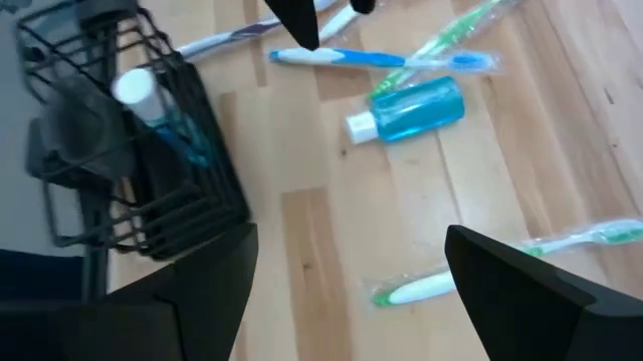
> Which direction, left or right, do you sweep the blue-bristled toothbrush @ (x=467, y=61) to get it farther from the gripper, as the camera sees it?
right
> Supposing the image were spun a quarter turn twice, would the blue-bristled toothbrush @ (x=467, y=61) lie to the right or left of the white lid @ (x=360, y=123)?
left
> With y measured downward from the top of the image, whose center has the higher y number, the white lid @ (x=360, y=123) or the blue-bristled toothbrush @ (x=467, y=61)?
the white lid
